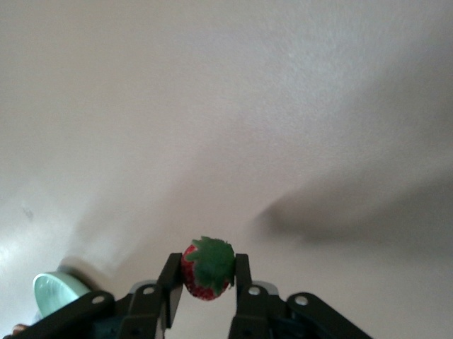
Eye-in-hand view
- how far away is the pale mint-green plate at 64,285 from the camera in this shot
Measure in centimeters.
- 37.6 cm
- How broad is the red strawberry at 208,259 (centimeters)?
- 2.7 cm
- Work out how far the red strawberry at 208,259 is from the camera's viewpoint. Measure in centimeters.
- 13.8 cm
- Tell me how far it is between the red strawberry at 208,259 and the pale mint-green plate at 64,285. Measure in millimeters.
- 343 mm
